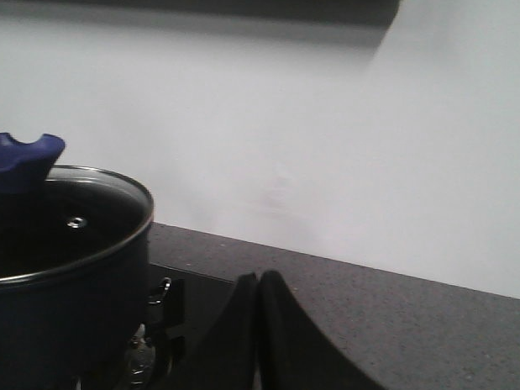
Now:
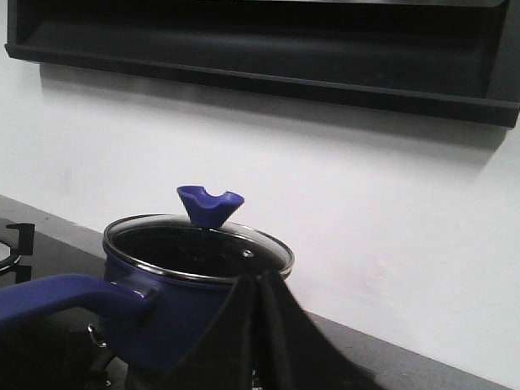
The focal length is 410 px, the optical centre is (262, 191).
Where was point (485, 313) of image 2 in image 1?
[389, 207]
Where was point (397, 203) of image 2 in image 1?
[290, 105]
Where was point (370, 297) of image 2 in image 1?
[275, 211]
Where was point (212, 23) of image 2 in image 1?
out of view
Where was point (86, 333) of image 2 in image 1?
out of view
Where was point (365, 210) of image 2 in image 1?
[256, 118]
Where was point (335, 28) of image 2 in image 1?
out of view
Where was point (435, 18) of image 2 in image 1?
out of view
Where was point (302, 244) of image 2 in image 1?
[194, 166]
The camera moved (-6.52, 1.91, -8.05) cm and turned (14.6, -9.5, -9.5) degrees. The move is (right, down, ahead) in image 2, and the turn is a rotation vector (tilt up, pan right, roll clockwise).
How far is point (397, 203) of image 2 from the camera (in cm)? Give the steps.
In image 1: (290, 105)
Lens distortion: small
With the camera's turn undone = (290, 105) rotated by (-14.6, 9.5, 9.5) degrees = (364, 221)
Shift in x = 364 - 397 = -33 px
Pixels from centre = 364 - 262 = 102 px
Depth = (focal length * move right - pixels from centre * move ahead) / shift = (410 * (-6.52) - 102 * (-8.05)) / (-33) = (-2673.2 - (-821.1)) / (-33) = -1852.1 / (-33) = 56.1 cm
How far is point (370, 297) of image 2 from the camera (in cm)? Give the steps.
In image 1: (275, 211)
Lens distortion: small
With the camera's turn undone = (275, 211) rotated by (-14.6, 9.5, 9.5) degrees = (334, 329)
Shift in x = 334 - 370 = -36 px
Pixels from centre = 334 - 262 = 72 px
Depth = (focal length * move right - pixels from centre * move ahead) / shift = (410 * (-6.52) - 72 * (-8.05)) / (-36) = (-2673.2 - (-579.6)) / (-36) = -2093.6 / (-36) = 58.2 cm
